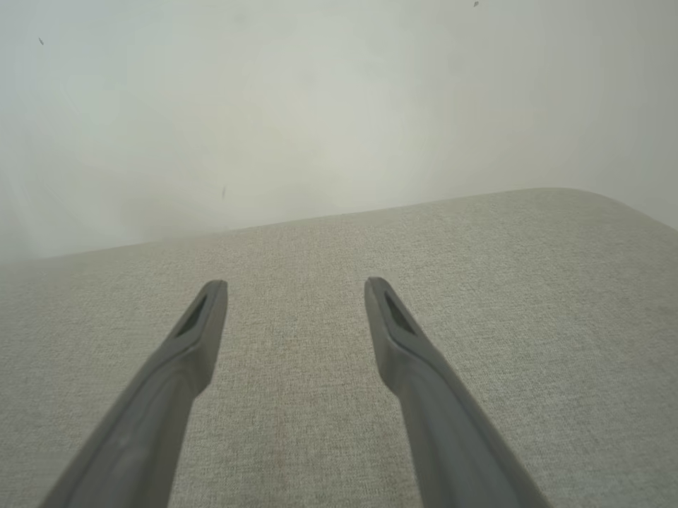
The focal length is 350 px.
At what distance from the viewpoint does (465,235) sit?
0.34 metres

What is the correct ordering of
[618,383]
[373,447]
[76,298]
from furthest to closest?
1. [76,298]
2. [618,383]
3. [373,447]

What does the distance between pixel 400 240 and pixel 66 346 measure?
0.29 meters

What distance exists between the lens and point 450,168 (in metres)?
0.58

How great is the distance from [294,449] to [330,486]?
0.084ft

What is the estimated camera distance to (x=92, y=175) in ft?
1.73

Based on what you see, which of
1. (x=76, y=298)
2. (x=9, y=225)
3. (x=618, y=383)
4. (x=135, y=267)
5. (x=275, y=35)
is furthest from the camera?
(x=9, y=225)

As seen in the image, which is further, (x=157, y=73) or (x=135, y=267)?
(x=157, y=73)

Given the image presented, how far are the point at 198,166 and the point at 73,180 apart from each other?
0.681 ft

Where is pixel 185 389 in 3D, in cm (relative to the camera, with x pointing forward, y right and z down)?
(7.6, -3.6, 3.2)

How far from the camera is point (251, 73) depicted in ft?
1.61

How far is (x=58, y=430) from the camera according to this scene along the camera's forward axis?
0.574 ft

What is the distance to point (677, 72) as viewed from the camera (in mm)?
538

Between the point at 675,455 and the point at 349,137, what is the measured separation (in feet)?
1.61

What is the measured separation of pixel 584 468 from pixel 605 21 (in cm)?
60.0

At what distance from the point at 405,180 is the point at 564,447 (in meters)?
0.47

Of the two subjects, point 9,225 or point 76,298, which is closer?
point 76,298

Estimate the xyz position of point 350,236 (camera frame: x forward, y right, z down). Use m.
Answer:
(0.356, 0.012, -0.018)

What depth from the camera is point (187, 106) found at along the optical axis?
50.0 centimetres

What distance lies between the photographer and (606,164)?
592mm

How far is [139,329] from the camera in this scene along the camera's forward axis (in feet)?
0.81

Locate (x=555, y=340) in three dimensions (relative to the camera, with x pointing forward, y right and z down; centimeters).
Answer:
(21.7, 13.3, 5.3)

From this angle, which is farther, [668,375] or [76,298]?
[76,298]
